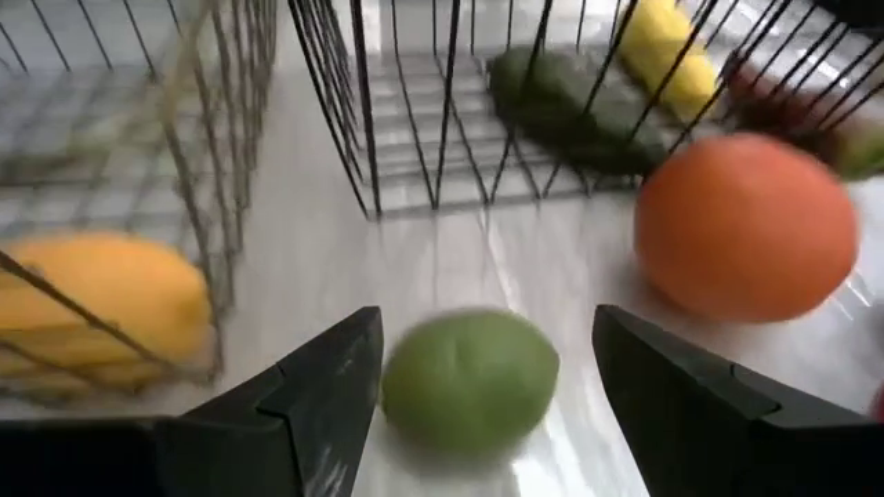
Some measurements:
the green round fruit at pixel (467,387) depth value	13.5 centimeters
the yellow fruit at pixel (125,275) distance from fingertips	11.9 centimeters
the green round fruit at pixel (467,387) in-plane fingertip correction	left: 0.4 centimeters, down: 3.0 centimeters
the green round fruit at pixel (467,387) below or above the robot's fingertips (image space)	below
